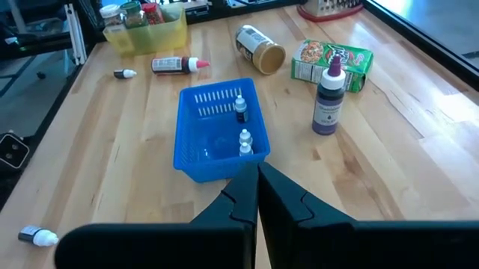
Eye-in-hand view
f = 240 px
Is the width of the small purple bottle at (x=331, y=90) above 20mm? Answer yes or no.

Yes.

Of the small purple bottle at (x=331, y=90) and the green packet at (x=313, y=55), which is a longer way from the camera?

green packet

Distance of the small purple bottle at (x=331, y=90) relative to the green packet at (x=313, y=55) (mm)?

151

